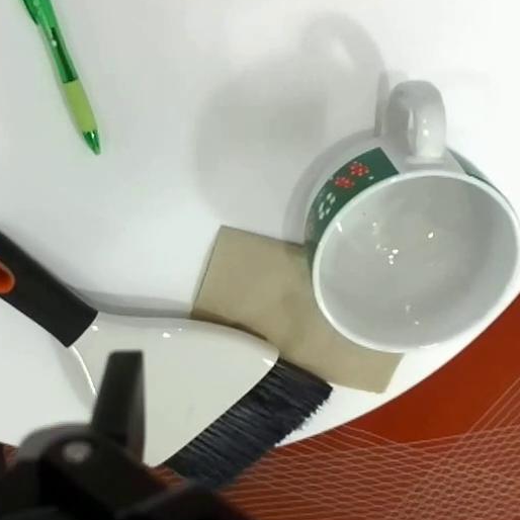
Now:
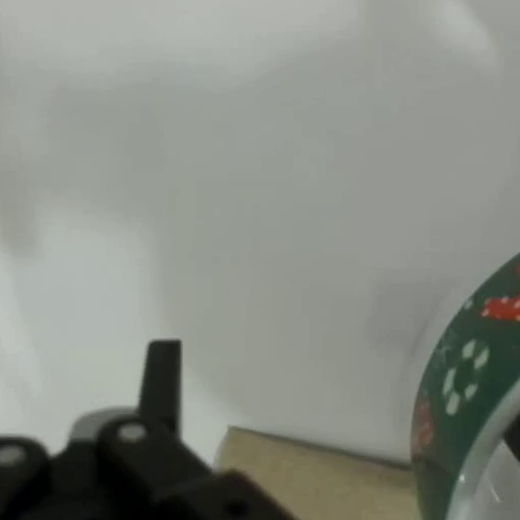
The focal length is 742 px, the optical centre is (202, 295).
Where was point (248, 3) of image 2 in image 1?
[249, 36]
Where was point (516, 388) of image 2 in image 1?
[338, 215]
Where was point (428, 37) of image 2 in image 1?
[325, 58]
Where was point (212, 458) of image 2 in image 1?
[212, 241]
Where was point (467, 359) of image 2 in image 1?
[328, 199]
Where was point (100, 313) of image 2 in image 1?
[165, 169]
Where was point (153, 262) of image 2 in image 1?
[193, 147]
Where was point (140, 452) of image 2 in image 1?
on the gripper
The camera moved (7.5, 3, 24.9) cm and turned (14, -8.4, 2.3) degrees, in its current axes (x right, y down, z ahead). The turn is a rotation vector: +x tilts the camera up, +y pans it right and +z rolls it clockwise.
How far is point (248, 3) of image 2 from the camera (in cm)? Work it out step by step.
In image 1: (249, 36)
Lens distortion: small
Without the rotation = (249, 36) rotated by (-14, 8.4, -2.3) degrees = (348, 221)
Disparity in y = 221 − 3 = 218 px
Pixels from centre = 221 − 295 = -74 px
Depth = (focal length × move down − pixels from centre × move ahead) / disparity = (742 × 3 − (-74) × 24.9) / 218 = (2226 − (-1842.6)) / 218 = 4068.6 / 218 = 18.7 cm
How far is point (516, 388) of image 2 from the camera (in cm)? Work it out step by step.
In image 1: (338, 215)
Lens distortion: small
Without the rotation = (338, 215) rotated by (-14, 8.4, -2.3) degrees = (456, 390)
Disparity in x = 456 − 516 = -60 px
Pixels from centre = 456 − 202 = 254 px
Depth = (focal length × move right − pixels from centre × move ahead) / disparity = (742 × 7.5 − 254 × 24.9) / (-60) = (5565 − 6324.6) / (-60) = -759.6 / (-60) = 12.7 cm
